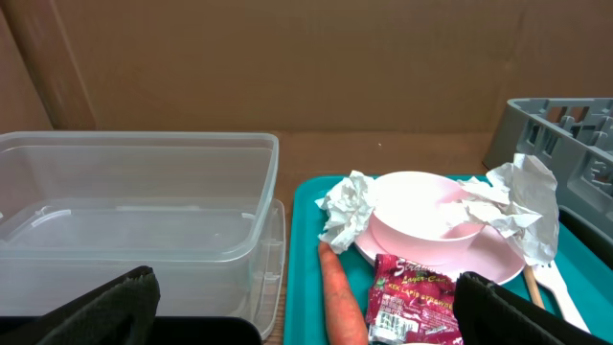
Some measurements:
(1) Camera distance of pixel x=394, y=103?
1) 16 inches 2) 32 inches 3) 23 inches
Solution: 3)
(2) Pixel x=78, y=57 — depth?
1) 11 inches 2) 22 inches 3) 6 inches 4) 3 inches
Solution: 2)
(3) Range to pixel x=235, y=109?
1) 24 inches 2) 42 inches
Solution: 1)
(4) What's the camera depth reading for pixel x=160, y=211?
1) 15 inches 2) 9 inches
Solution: 1)
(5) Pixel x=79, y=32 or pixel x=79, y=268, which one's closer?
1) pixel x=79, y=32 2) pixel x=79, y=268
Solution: 2)
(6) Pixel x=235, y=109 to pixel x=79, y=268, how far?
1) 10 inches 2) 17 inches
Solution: 2)
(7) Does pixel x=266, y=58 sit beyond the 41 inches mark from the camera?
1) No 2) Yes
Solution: 1)
